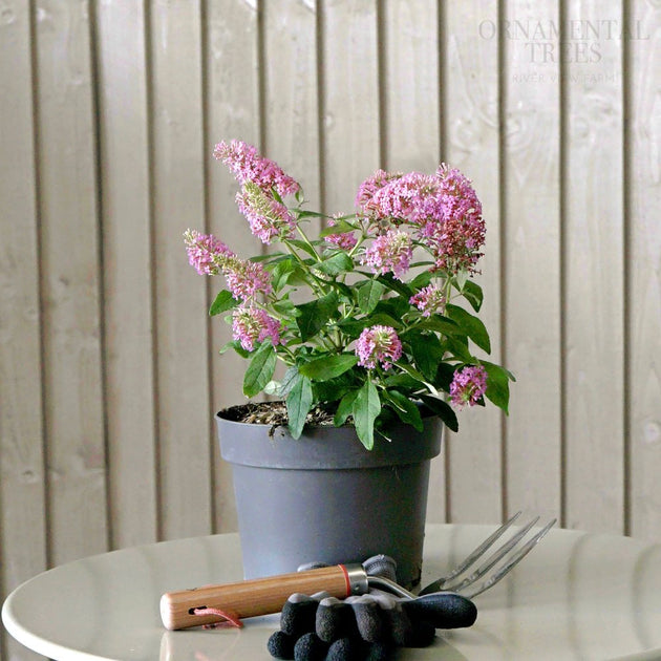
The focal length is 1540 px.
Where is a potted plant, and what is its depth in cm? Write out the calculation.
Position in the image: (348, 358)
Opposite edges: (326, 559), (367, 178)
Size in the image = √((367 - 326)² + (559 - 178)²) = 383 px
Real size ≈ 30.8 cm
Distance = focal length · real size / size in the image = 1540 · 30.8 / 383 = 123.8 cm
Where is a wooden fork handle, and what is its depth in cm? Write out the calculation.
Position in the image: (257, 594)
Opposite edges: (161, 613), (366, 575)
Size in the image = √((366 - 161)² + (613 - 575)²) = 208 px
Real size ≈ 15.7 cm
Distance = focal length · real size / size in the image = 1540 · 15.7 / 208 = 116.2 cm
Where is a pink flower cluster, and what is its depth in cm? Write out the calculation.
Position in the image: (429, 213)
Opposite edges: (365, 179), (483, 241)
Size in the image = √((483 - 365)² + (241 - 179)²) = 133 px
Real size ≈ 10.5 cm
Distance = focal length · real size / size in the image = 1540 · 10.5 / 133 = 121.6 cm
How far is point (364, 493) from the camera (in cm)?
123.4
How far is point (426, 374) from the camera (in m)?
1.216
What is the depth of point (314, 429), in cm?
122.5
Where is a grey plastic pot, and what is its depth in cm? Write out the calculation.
Position in the image: (329, 495)
Opposite edges: (235, 491), (426, 499)
Size in the image = √((426 - 235)² + (499 - 491)²) = 191 px
Real size ≈ 15.4 cm
Distance = focal length · real size / size in the image = 1540 · 15.4 / 191 = 124.2 cm
